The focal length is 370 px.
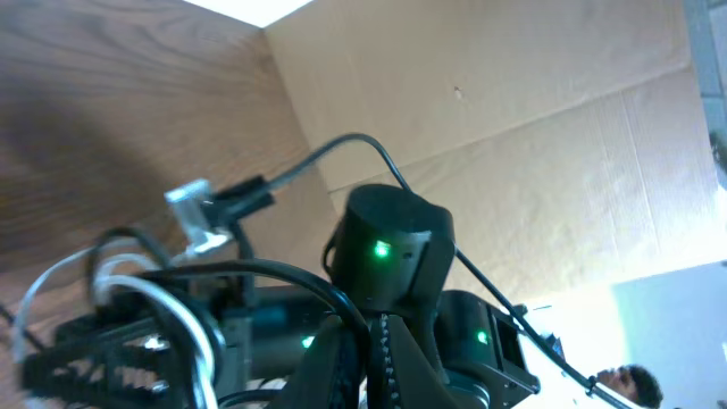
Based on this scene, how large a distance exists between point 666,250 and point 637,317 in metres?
1.12

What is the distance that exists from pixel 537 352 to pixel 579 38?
0.67 meters

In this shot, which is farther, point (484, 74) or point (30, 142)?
point (484, 74)

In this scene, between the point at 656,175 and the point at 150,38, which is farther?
the point at 656,175

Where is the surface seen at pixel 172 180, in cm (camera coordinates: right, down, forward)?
(-24.7, -3.2, 46.6)

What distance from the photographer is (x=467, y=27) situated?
2.437 ft

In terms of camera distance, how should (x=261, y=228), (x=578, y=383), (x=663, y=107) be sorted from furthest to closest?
(x=663, y=107) → (x=261, y=228) → (x=578, y=383)

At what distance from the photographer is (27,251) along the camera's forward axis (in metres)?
0.30

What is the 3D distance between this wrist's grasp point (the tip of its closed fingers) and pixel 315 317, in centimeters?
14.0

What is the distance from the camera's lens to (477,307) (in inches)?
10.75

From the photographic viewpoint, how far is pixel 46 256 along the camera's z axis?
12.22 inches

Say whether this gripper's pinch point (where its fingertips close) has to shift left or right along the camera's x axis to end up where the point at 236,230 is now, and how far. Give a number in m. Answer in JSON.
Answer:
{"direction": "left", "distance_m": 0.075}

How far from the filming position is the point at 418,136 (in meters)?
0.83

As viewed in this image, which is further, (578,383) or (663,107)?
(663,107)

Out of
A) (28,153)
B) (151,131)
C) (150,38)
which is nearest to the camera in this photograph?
(28,153)

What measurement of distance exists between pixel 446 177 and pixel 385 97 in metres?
0.23

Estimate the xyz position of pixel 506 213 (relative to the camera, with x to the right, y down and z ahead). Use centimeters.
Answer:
(31.1, 1.8, 82.1)

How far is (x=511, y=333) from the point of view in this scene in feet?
0.91

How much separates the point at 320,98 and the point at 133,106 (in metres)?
0.47

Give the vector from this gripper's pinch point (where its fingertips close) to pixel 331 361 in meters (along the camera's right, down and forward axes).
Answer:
(-0.006, -0.005, -0.027)

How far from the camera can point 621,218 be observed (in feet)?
2.52

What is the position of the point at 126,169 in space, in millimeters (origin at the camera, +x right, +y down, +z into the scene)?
(-268, -39, 410)

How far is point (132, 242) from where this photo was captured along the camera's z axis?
0.39 metres

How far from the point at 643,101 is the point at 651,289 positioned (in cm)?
123.5

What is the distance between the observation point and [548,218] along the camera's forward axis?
0.80m

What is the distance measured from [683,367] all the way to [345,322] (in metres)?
2.24

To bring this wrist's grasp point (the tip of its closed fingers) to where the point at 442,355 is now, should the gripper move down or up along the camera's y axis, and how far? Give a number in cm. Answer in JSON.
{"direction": "down", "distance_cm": 6.1}
